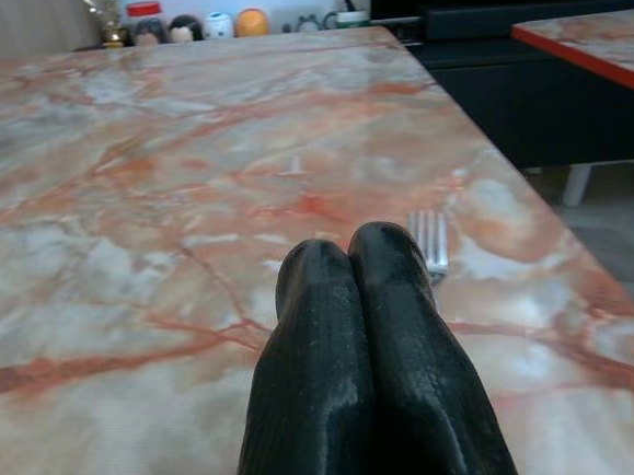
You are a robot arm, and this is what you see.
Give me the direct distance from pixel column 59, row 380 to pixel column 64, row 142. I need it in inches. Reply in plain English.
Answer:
Measured in 3D, the distance from pixel column 59, row 380 to pixel column 64, row 142 is 12.8 inches.
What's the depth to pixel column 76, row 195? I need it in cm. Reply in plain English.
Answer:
From the lens, pixel column 76, row 195 is about 36.1 centimeters away.
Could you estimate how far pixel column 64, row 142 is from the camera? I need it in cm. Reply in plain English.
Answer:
The estimated depth of pixel column 64, row 142 from the camera is 45.6 centimeters.
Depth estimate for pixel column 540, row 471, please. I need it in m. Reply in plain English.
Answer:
Pixel column 540, row 471 appears at a camera distance of 0.165 meters.
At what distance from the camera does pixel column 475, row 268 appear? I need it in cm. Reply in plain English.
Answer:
The distance from the camera to pixel column 475, row 268 is 25.8 centimeters.
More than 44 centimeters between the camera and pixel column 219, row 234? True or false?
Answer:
False.
